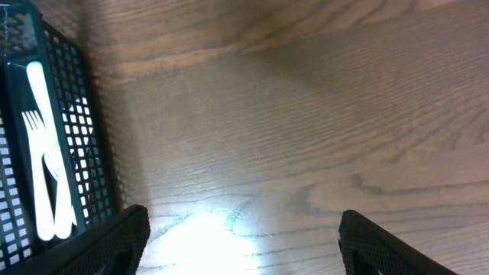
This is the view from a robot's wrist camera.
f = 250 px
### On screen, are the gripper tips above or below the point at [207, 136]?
below

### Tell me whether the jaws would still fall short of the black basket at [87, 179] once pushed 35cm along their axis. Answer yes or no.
no

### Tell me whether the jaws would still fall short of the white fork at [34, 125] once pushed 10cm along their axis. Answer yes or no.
yes

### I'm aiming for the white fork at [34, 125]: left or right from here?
left

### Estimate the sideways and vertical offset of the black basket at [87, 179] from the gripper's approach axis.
16.3cm to the left, 7.7cm down

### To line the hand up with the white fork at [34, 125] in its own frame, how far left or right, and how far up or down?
25.5cm to the left, 4.1cm down

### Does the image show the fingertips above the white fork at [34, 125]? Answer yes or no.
no

